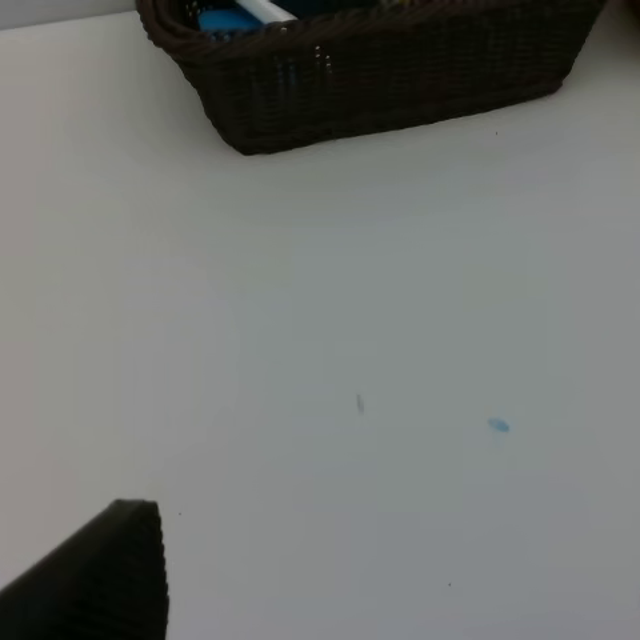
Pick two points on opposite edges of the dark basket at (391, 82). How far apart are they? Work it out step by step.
Actual size ~ 24.5 cm
Edges: (186, 78), (564, 78)
Size in the image = 564 - 186 = 378 px
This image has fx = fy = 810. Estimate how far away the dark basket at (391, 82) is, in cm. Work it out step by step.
Distance = focal length * actual size / size in the image = 810 * 24.5 / 378 = 52.5 cm
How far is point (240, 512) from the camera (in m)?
0.376
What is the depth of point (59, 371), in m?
0.421
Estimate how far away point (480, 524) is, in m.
0.375
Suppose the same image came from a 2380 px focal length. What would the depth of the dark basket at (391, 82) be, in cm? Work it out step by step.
Distance = focal length * actual size / size in the image = 2380 * 24.5 / 378 = 154.3 cm
